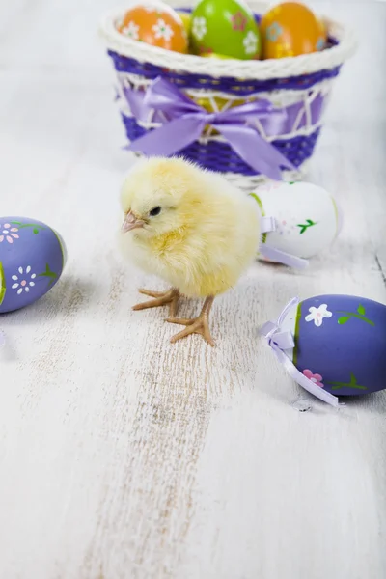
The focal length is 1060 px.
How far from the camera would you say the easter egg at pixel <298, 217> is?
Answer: 57.8 cm.
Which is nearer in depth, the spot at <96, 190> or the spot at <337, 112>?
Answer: The spot at <96, 190>.
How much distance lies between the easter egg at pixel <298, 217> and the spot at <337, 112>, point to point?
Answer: 31.3 cm.
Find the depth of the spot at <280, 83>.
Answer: 63.4 cm.
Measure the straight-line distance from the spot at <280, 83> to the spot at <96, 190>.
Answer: 14.3 cm.
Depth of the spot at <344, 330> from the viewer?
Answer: 48.2 cm.
